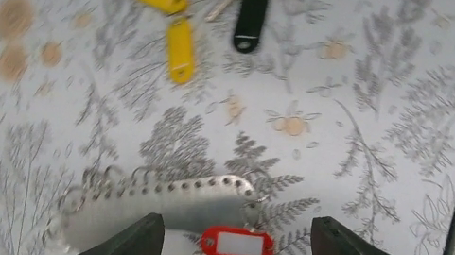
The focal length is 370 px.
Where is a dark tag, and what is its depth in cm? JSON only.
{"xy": [253, 3], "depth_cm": 25.9}
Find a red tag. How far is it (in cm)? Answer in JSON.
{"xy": [226, 244], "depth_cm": 24.4}
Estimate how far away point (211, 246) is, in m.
0.245
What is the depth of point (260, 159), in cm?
25.2
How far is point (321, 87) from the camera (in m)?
0.247
